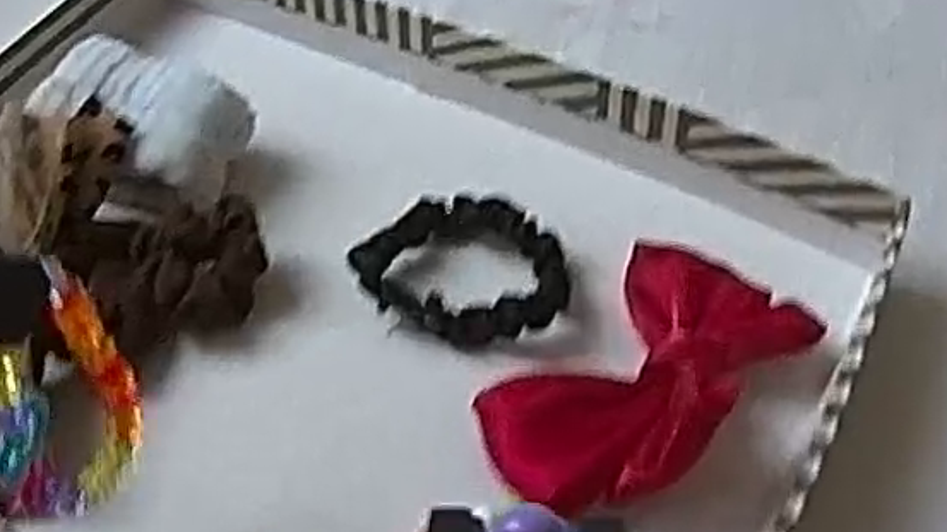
(1) From this view, does the black scrunchie appear narrower than 4 cm? (Y/N)
Solution: N
(2) Toward the black scrunchie near (x=435, y=221), how far does the red bow near (x=569, y=437) need to go in each camera direction: left/right, up/down, forward/back? Give it in centimetres.
Solution: Left 4.0 cm, then up 6.1 cm, then forward 6.3 cm
